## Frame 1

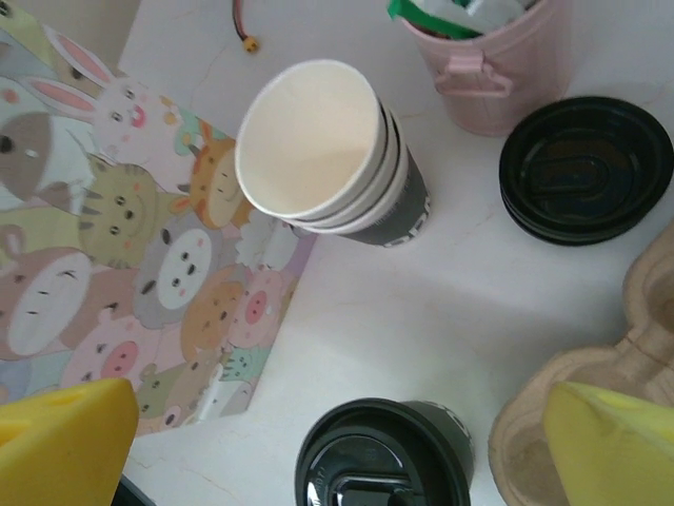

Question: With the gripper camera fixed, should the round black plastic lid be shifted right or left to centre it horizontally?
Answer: left

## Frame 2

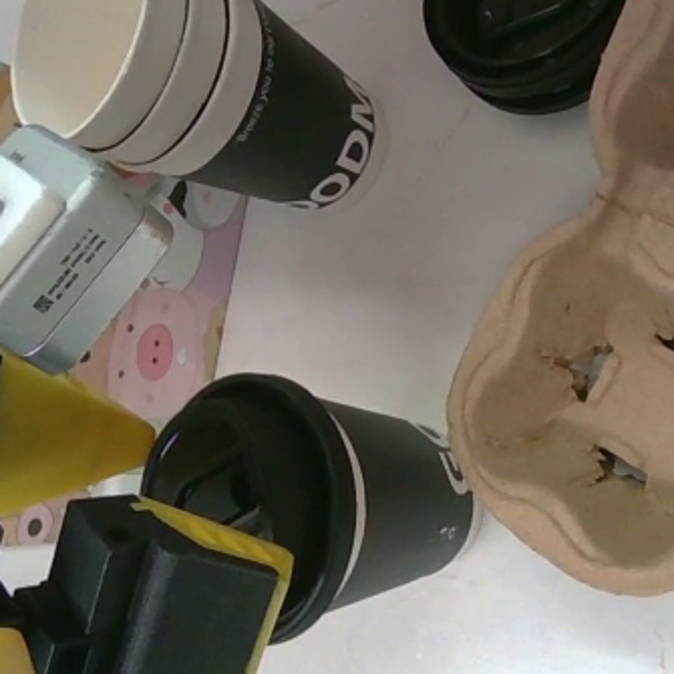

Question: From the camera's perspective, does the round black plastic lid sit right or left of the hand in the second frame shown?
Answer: left

